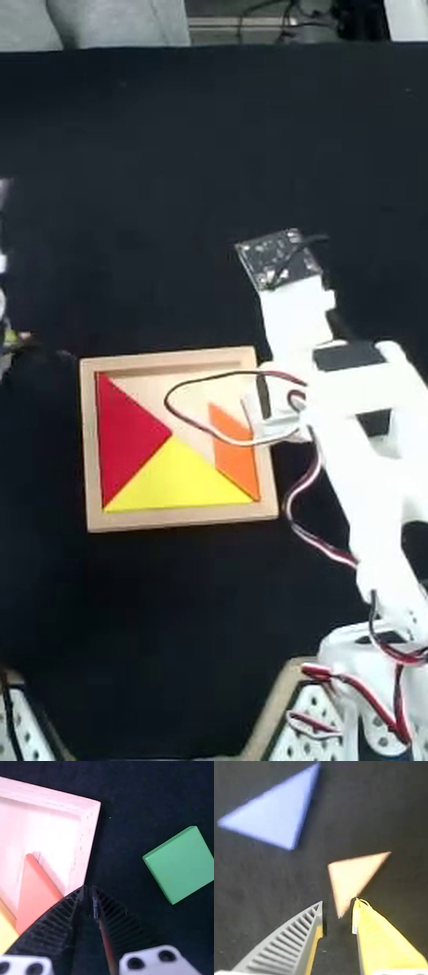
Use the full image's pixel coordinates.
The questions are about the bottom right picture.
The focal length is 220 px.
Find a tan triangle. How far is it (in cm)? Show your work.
Pixel: (355, 875)
Edge pixels: (334, 862), (365, 885)
Size in the image = sqrt((365 - 334)**2 + (885 - 862)**2) = 39 px
Actual size ~ 2.6 cm
Depth = focal length * actual size / size in the image = 220 * 2.6 / 39 = 14.7 cm
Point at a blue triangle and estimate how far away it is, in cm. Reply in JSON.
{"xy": [273, 809], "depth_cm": 14.0}
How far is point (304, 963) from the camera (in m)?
0.091
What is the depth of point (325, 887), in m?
0.147
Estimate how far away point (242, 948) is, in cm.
15.9
